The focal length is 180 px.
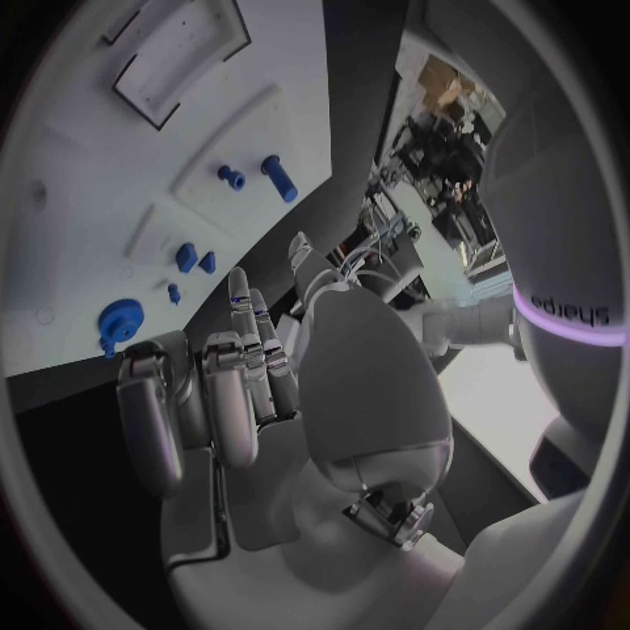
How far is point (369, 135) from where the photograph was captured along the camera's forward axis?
0.716 ft

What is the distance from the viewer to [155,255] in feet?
0.448

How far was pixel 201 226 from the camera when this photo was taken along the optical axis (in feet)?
0.524

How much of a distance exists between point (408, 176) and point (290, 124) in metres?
2.925

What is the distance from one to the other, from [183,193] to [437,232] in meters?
3.250

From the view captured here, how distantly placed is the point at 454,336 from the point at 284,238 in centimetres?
44.4

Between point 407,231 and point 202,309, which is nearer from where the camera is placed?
point 202,309

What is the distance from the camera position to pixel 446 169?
167.6 cm

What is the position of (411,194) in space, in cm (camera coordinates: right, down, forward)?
(161.8, -153.4, 231.2)

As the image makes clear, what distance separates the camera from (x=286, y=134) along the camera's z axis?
140mm

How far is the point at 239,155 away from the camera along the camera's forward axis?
126 millimetres

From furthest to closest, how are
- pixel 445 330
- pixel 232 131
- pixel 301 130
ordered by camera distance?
1. pixel 445 330
2. pixel 301 130
3. pixel 232 131

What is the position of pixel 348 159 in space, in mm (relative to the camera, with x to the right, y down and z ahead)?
(63, -205, 245)

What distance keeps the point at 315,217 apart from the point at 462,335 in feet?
1.371

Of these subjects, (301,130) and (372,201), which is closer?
(301,130)

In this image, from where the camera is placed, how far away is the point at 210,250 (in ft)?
0.662

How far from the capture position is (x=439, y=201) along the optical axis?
198.1 cm

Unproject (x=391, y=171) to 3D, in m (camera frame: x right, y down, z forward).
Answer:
(1.158, -1.634, 2.046)

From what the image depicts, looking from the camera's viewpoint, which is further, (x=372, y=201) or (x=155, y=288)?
(x=372, y=201)

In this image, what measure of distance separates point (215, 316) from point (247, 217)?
26.6cm

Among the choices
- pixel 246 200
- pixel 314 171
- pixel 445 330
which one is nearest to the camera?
pixel 246 200

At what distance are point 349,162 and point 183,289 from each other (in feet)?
1.015

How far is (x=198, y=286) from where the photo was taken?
0.810 ft
